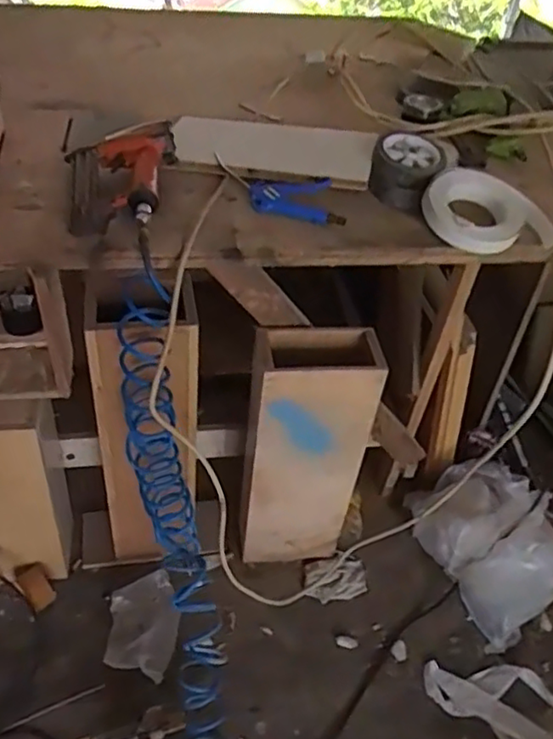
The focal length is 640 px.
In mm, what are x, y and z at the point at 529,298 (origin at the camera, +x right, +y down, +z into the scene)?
(608, -169, 1558)

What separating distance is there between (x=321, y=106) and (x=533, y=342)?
78.5 centimetres

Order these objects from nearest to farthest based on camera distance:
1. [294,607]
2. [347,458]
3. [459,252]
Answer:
[459,252]
[347,458]
[294,607]

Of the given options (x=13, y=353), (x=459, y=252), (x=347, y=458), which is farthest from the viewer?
(x=347, y=458)

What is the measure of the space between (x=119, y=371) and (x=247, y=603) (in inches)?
25.25

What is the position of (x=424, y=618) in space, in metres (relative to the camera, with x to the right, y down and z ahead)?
(0.324, 0.546, 1.401)

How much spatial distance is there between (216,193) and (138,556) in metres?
0.834

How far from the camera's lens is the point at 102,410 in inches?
43.07

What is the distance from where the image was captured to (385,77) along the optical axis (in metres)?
1.442

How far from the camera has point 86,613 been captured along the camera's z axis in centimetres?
131.5

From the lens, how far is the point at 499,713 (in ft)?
4.159

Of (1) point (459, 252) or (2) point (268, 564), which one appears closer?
(1) point (459, 252)

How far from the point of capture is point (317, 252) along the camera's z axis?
94.3cm

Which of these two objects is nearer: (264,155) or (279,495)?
(264,155)

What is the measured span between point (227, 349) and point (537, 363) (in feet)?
3.186

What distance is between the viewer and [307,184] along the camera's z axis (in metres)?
1.007

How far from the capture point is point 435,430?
1.566 m

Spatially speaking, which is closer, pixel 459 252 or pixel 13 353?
pixel 459 252

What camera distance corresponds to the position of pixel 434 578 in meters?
1.456

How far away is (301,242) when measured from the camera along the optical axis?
3.079 feet

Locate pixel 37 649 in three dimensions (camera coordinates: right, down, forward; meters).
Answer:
(-0.482, 0.564, 1.257)

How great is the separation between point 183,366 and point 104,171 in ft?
1.106

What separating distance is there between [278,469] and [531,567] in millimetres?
606
